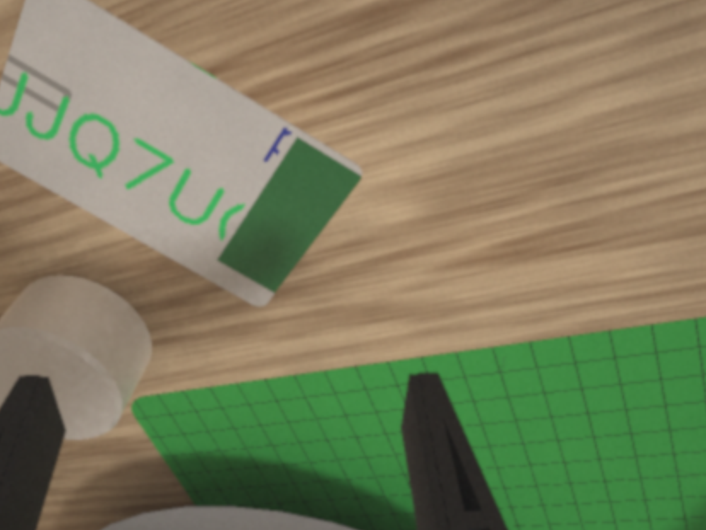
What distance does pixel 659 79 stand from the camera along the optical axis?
0.140 metres

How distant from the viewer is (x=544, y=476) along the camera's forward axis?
0.215 m

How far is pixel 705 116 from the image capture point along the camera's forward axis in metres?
0.144

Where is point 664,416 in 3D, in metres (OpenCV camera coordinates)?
(0.083, 0.040, 0.194)

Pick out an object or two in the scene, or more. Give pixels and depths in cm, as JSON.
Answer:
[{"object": "card", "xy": [161, 145], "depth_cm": 16.2}, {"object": "cylinder", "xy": [70, 350], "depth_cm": 17.4}]

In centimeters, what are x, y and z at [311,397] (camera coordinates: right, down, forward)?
(-1.3, 4.0, 20.9)

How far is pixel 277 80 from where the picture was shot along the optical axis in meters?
0.150

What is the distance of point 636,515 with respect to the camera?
0.220 metres

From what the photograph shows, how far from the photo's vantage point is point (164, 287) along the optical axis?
0.191 meters

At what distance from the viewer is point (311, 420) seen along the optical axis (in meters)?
0.215

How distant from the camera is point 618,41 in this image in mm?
136
